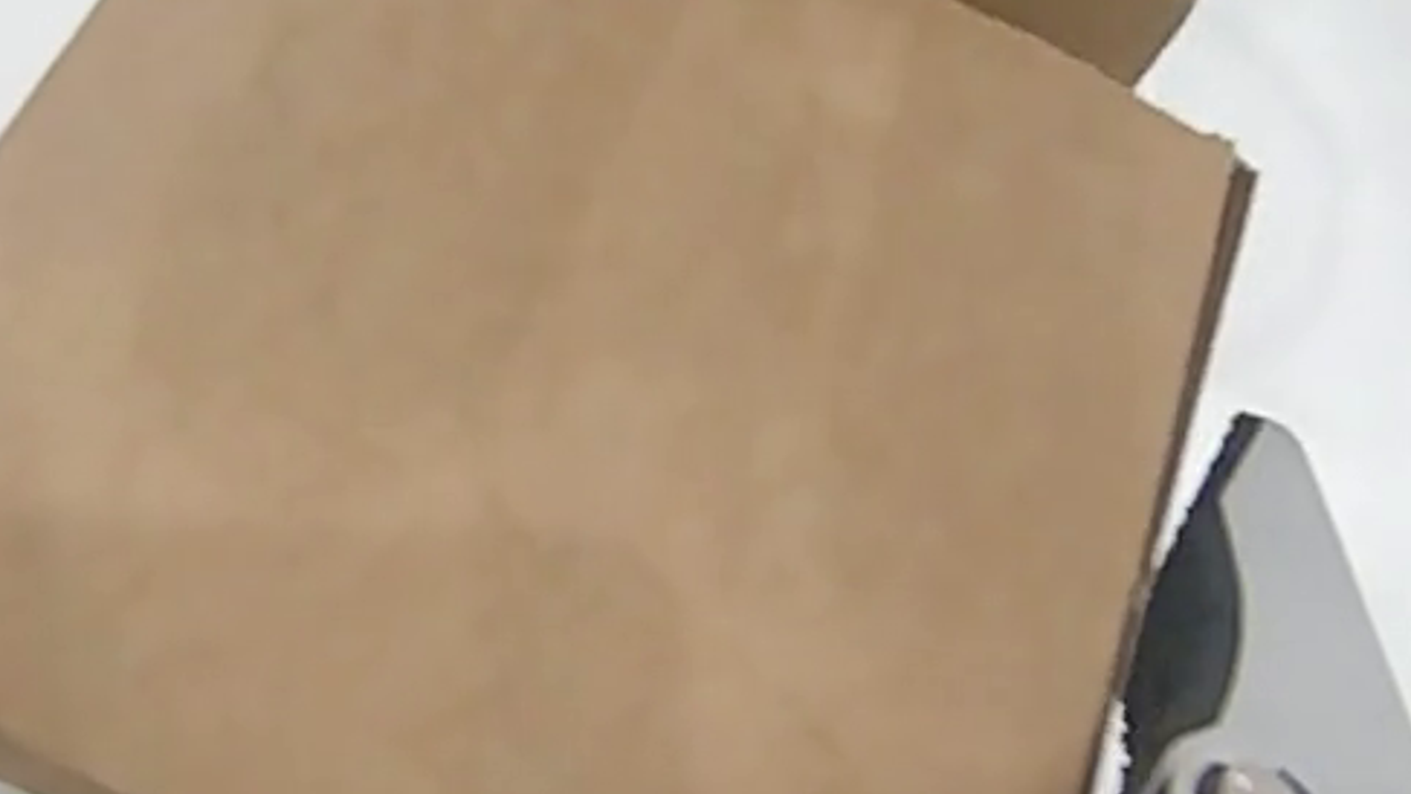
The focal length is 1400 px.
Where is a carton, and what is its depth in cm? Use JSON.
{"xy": [540, 378], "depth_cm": 10.2}
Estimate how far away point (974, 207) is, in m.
0.114
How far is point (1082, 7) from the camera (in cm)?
12.7
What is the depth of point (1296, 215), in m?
0.213
